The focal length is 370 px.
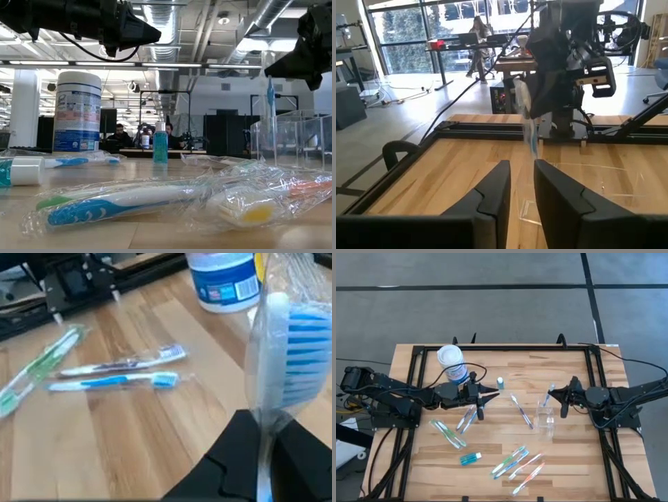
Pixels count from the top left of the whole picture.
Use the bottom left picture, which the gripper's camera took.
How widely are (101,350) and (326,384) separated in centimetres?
32.5

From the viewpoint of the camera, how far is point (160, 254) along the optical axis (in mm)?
759

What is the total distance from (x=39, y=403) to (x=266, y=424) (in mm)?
445

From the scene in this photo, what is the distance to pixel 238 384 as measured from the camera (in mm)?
400

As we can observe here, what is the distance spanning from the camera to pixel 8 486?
0.392 meters

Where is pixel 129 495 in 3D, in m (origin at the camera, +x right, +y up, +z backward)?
(-0.030, -0.103, -0.334)

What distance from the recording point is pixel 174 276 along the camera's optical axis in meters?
0.698

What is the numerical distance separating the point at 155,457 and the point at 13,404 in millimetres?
229

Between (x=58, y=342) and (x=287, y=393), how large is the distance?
541mm

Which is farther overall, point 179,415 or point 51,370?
point 51,370

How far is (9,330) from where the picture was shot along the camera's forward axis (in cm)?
67.9

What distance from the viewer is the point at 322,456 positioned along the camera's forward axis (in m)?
0.071

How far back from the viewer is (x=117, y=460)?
372 millimetres

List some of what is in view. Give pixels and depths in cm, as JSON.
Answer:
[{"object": "blue toothbrush", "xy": [295, 356], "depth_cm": 8.1}]

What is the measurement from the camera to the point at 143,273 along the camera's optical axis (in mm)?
702

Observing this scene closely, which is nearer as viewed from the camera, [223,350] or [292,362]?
[292,362]

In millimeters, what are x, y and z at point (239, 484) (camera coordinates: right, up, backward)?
(13, -19, -64)

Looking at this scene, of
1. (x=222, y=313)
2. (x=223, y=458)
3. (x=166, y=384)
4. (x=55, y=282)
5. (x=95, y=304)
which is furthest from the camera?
(x=55, y=282)
